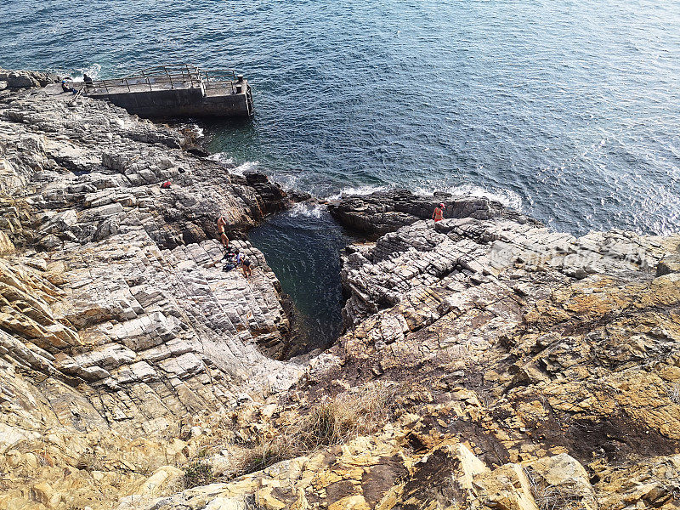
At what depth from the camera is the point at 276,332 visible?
23812mm

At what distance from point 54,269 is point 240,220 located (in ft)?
43.2

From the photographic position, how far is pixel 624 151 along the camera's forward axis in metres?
37.6

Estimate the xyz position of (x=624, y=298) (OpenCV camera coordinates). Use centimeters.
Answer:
(1036, 159, 1548)

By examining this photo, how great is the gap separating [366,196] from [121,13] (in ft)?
201

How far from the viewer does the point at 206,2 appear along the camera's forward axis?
73.8 meters

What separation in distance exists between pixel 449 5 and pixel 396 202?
177 feet

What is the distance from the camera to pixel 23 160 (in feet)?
89.9

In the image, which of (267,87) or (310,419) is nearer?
(310,419)

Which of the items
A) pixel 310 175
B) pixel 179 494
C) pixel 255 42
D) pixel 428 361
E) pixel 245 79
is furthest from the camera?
pixel 255 42

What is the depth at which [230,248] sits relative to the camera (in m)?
27.7

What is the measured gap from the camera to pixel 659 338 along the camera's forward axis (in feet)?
38.9

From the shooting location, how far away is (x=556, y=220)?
32.6 metres

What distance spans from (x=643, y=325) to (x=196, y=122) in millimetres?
44238

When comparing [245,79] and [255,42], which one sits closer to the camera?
[245,79]

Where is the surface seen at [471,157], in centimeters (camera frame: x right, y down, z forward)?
(1197, -887, 3875)

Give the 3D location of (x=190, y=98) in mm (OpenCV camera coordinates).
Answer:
(-15924, -16740, 45375)

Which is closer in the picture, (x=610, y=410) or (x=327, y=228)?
(x=610, y=410)

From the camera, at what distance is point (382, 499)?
872cm

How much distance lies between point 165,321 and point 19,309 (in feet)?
17.4

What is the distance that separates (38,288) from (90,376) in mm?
5092

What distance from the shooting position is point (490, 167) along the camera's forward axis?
123 feet

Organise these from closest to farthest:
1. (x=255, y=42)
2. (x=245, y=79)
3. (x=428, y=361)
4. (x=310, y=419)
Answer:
(x=310, y=419) < (x=428, y=361) < (x=245, y=79) < (x=255, y=42)
